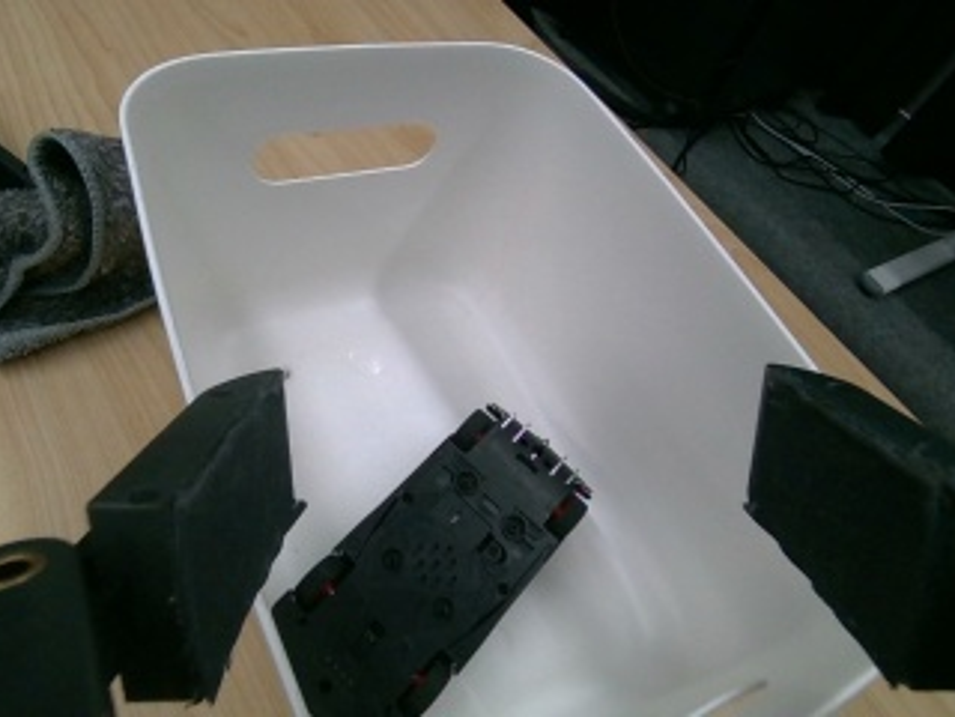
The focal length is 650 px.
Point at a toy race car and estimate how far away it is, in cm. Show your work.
Pixel: (392, 610)
Edges: (368, 516), (486, 635)
Span in pixels = sqrt((486 - 368)^2 + (635 - 516)^2) = 168 px
Real span: about 6.4 cm
Distance from the camera = focal length * real span / span in pixels = 650 * 6.4 / 168 = 24.8 cm
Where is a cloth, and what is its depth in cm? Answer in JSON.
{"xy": [31, 258], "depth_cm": 27.5}
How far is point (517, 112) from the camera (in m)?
0.293
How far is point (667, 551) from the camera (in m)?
0.308
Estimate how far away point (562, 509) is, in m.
0.273
